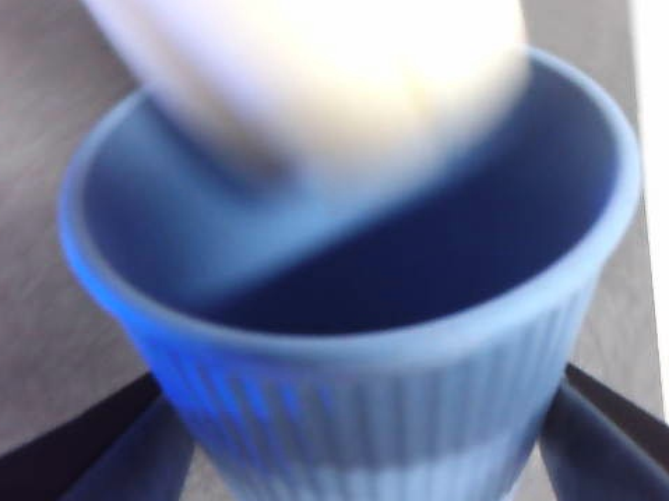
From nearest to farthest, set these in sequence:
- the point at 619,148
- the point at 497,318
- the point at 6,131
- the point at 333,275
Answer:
the point at 497,318, the point at 619,148, the point at 333,275, the point at 6,131

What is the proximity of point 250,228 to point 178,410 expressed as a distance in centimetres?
5.1

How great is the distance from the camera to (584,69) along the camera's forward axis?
1.778 ft

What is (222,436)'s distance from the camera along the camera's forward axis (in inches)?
3.54

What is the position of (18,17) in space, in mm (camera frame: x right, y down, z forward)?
(-95, -70, 195)

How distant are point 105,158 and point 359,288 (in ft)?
0.236

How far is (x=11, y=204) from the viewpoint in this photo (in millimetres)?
200

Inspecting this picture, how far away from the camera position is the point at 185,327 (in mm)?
72

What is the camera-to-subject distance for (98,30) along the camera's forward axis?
215 millimetres

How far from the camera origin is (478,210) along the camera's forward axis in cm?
13.4

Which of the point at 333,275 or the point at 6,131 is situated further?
the point at 6,131

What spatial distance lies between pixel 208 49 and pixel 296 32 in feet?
0.056

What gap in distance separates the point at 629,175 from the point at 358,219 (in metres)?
0.067

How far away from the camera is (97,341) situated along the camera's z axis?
0.225 m

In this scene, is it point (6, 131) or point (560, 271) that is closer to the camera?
point (560, 271)

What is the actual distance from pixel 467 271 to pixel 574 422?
0.052 m

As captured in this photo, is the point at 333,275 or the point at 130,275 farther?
the point at 333,275

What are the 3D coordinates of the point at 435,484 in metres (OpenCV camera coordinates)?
(0.013, 0.031, 0.082)

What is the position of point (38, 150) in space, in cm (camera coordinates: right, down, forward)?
(-9.3, -3.2, 20.4)

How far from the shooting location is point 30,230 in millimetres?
205

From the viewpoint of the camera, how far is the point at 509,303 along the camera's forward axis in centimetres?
7.3

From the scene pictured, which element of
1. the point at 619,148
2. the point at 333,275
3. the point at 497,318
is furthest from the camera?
the point at 333,275
